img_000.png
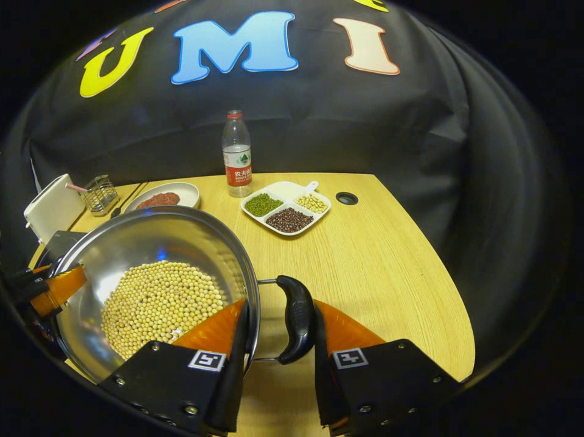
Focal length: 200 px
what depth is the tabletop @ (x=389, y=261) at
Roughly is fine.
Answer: 31 centimetres
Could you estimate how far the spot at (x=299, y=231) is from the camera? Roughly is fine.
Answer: 34 centimetres
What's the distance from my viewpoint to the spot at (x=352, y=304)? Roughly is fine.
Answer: 24 centimetres
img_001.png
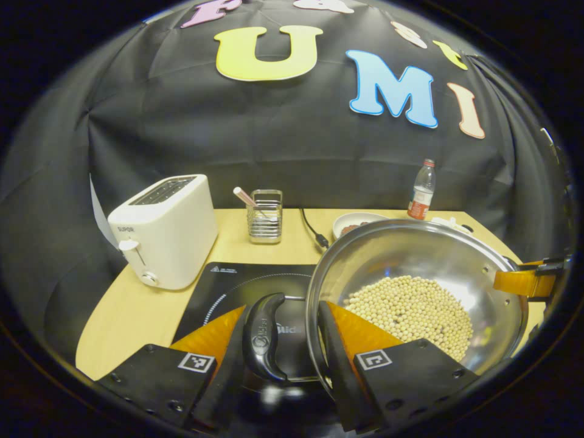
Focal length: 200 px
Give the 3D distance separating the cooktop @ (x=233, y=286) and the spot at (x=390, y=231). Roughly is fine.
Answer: 23 centimetres
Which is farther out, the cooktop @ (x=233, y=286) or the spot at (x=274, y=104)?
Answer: the spot at (x=274, y=104)
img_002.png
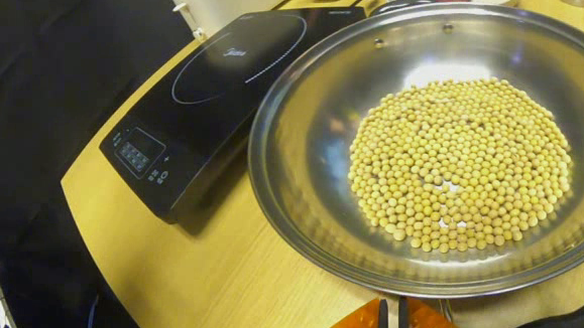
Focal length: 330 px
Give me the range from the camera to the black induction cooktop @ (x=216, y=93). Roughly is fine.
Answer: 35 centimetres
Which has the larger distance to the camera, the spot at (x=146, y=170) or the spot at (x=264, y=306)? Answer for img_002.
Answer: the spot at (x=146, y=170)
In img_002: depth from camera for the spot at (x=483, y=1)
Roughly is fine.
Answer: 38 centimetres
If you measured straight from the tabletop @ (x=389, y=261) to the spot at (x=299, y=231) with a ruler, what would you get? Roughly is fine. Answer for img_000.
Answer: 18 centimetres
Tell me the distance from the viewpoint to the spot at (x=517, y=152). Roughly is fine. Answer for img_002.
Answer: 19 centimetres
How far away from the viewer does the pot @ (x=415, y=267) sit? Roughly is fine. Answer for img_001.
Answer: 22 centimetres
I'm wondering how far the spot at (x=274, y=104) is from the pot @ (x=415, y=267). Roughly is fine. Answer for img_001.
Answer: 54 centimetres
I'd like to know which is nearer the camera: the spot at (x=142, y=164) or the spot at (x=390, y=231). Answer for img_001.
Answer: the spot at (x=390, y=231)
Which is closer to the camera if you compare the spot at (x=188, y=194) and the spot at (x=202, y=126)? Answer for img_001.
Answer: the spot at (x=188, y=194)
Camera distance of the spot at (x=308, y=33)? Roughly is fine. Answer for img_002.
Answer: 37 centimetres
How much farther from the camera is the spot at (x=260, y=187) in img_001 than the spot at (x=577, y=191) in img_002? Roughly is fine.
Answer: 44 centimetres
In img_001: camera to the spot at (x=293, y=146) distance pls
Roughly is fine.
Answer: 53 centimetres
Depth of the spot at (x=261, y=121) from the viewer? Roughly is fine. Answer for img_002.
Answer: 23 centimetres
